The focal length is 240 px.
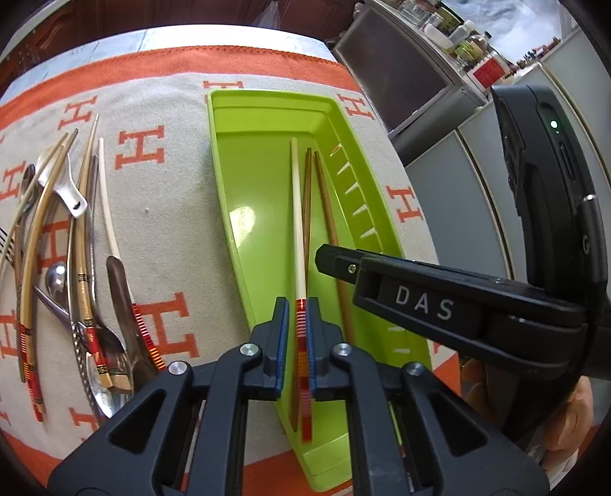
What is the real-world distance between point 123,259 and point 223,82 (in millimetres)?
209

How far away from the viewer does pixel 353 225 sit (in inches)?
7.79

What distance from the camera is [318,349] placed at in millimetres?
80

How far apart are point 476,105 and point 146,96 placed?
0.720 m

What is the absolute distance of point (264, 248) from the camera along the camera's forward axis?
0.559ft

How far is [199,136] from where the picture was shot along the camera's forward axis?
180 mm

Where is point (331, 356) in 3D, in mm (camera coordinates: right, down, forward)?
(12, 42, 77)

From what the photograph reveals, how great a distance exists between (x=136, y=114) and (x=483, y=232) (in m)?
0.663

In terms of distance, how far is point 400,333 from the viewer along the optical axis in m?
0.164

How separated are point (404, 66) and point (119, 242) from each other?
81.1cm

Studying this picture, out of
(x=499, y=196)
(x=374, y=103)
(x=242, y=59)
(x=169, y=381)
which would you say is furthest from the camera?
(x=374, y=103)

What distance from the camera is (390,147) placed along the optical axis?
27.6cm

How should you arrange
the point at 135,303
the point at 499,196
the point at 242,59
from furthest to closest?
the point at 499,196 > the point at 242,59 > the point at 135,303

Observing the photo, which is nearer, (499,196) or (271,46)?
(271,46)

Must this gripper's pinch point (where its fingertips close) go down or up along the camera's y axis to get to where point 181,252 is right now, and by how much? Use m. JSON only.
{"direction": "up", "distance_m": 0.027}

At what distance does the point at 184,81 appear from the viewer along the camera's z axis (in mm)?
192

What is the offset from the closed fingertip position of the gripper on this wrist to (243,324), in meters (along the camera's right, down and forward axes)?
(-0.038, 0.023, 0.020)

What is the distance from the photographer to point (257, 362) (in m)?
0.075

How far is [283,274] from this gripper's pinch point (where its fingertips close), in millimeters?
42

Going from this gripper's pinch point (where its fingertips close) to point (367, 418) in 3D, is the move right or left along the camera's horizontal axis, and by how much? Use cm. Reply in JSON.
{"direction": "right", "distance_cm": 1.8}

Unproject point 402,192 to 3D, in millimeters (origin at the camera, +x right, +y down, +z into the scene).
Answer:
(121, -56, 254)

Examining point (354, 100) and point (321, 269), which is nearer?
point (321, 269)

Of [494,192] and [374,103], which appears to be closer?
[494,192]

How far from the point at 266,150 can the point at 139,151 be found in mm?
113

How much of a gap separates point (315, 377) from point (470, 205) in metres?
0.588

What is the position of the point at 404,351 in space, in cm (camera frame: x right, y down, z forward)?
(8.5, 8.9, 16.0)

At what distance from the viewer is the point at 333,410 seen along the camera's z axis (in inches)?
5.84
